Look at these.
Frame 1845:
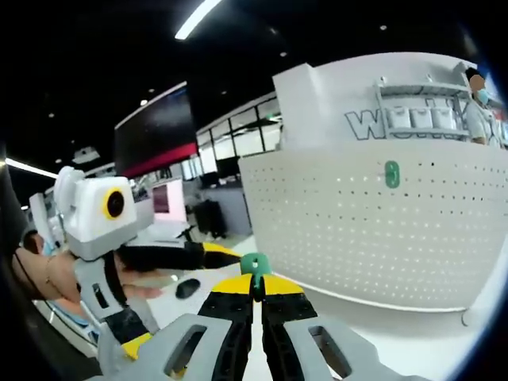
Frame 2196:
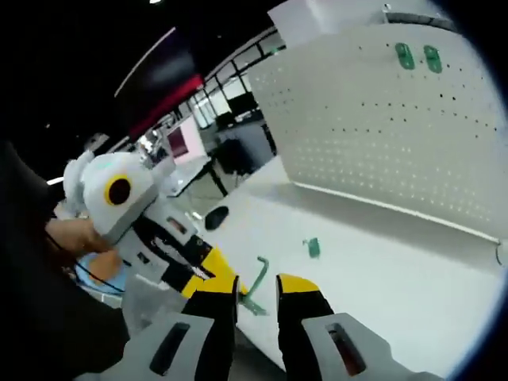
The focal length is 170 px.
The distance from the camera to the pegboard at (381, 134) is 22.8 centimeters.
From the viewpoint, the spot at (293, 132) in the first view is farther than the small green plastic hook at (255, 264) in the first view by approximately 248.1 centimeters.
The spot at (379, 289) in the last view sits 19.0 centimeters from the camera.
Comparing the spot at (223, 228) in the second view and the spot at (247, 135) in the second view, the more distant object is the spot at (247, 135) in the second view.
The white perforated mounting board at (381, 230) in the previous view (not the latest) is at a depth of 24.3 centimeters.
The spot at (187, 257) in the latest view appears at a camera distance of 13.1 centimeters.
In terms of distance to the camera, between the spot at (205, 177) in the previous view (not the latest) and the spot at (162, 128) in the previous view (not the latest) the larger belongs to the spot at (205, 177) in the previous view (not the latest).
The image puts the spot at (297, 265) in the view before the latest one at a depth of 42.1 centimeters.
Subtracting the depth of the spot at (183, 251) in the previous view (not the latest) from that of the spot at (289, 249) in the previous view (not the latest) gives 26.6 centimeters.
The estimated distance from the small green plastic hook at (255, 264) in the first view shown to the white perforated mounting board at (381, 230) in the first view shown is 25.8 centimeters.
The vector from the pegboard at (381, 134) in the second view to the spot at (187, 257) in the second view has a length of 34.4 centimeters.
